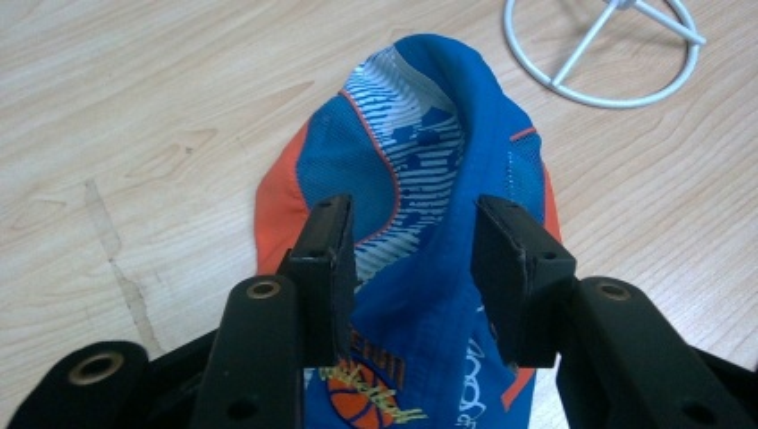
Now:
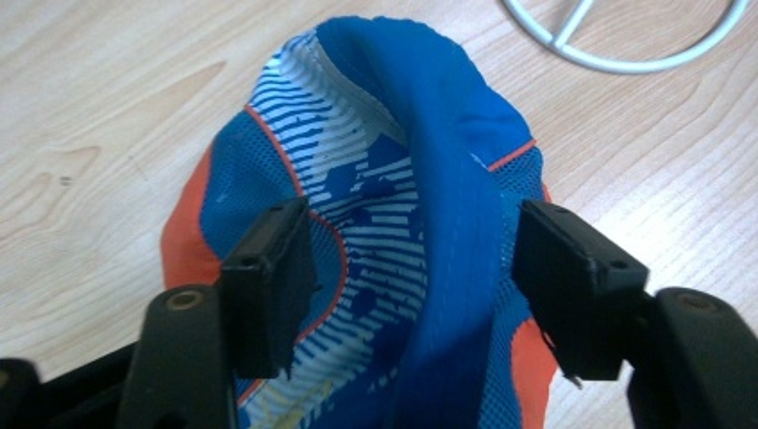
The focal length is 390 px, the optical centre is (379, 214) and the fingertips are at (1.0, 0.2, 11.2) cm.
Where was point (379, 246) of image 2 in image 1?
[425, 182]
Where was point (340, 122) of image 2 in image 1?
[403, 103]
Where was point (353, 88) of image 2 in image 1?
[418, 76]
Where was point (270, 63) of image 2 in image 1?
[357, 69]
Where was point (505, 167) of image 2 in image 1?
[514, 139]
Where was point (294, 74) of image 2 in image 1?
[373, 75]
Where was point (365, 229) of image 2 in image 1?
[415, 172]
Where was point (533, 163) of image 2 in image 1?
[535, 141]
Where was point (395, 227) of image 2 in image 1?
[437, 167]
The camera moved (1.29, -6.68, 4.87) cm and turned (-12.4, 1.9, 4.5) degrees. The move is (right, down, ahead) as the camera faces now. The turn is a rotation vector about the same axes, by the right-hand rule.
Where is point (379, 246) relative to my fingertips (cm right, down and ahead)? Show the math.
In image 1: (425, 182)
Lens distortion: small
Without the rotation = (425, 182) rotated by (12.4, -1.9, -4.5) degrees = (407, 91)
Parallax in y = 91 - 246 = -155 px
Pixels from centre = 91 - 214 = -123 px
Depth = (focal length · move down - pixels from centre · move ahead) / parallax = (390 · (-6.68) - (-123) · 4.87) / (-155) = (-2605.2 - (-599.01)) / (-155) = -2006.19 / (-155) = 12.9 cm
Right of the camera = (x - centre x) · depth / focal length = (379 - 379) · 12.9 / 390 = 0.0 cm
Down from the camera = (y - centre y) · depth / focal length = (246 - 214) · 12.9 / 390 = 1.1 cm
Offset = (right, down, depth) - fingertips = (0.0, 1.1, 12.9) - (1.0, 0.2, 11.2) = (-1.0, 0.9, 1.7) cm
Is that point where the fingertips would close? no
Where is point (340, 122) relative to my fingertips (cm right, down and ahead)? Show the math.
In image 1: (403, 103)
Lens distortion: small
Without the rotation = (403, 103) rotated by (12.4, -1.9, -4.5) degrees = (379, 3)
Parallax in y = 3 - 122 = -119 px
Pixels from centre = 3 - 214 = -211 px
Depth = (focal length · move down - pixels from centre · move ahead) / parallax = (390 · (-6.68) - (-211) · 4.87) / (-119) = (-2605.2 - (-1027.57)) / (-119) = -1577.63 / (-119) = 13.3 cm
Right of the camera = (x - centre x) · depth / focal length = (340 - 379) · 13.3 / 390 = -1.3 cm
Down from the camera = (y - centre y) · depth / focal length = (122 - 214) · 13.3 / 390 = -3.1 cm
Offset = (right, down, depth) - fingertips = (-1.3, -3.1, 13.3) - (1.0, 0.2, 11.2) = (-2.3, -3.3, 2.1) cm
Is that point where the fingertips would close? no
